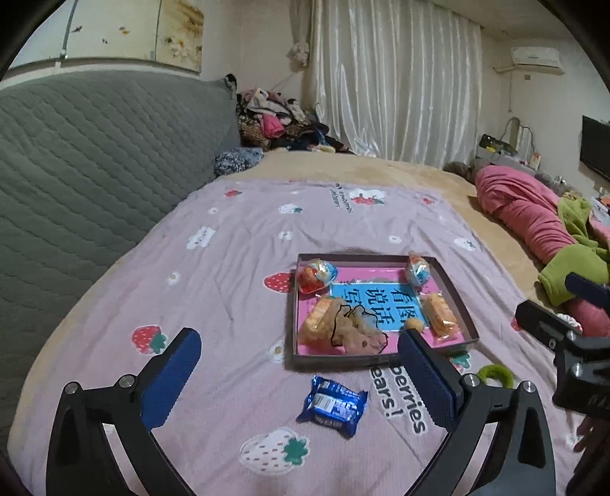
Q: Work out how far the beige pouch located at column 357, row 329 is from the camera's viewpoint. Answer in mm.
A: about 304 millimeters
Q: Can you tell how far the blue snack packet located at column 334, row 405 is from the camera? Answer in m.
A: about 0.236 meters
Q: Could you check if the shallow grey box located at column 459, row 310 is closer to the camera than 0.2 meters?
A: no
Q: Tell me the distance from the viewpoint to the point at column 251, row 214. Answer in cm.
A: about 64.1 centimeters
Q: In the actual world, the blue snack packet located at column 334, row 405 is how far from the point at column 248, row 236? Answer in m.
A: about 0.423 meters
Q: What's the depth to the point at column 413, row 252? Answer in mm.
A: about 502 millimeters
